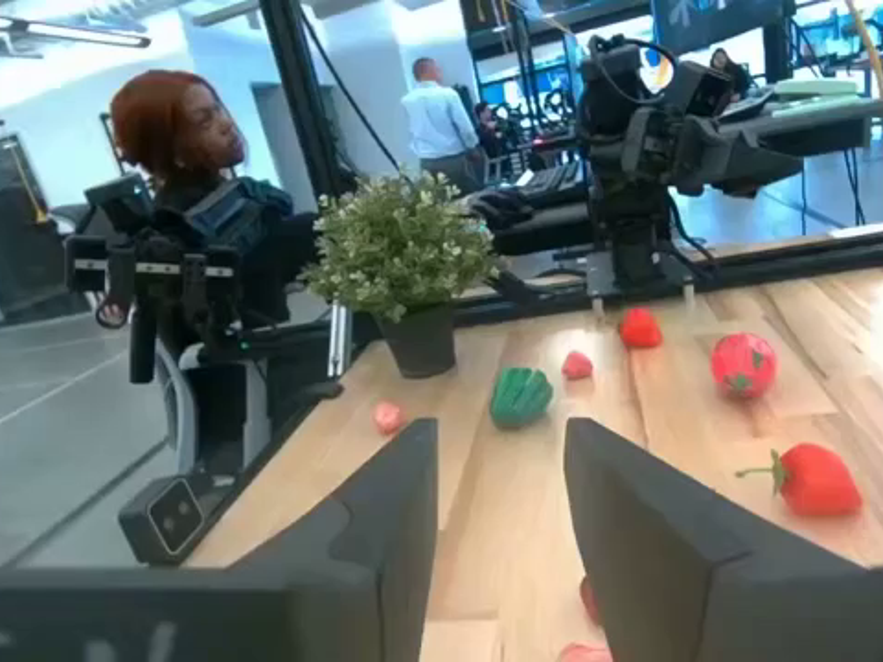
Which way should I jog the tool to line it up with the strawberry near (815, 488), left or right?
Right.
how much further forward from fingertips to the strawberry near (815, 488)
Roughly 18.2cm.
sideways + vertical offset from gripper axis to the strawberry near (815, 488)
19.0cm to the right and 13.9cm down.
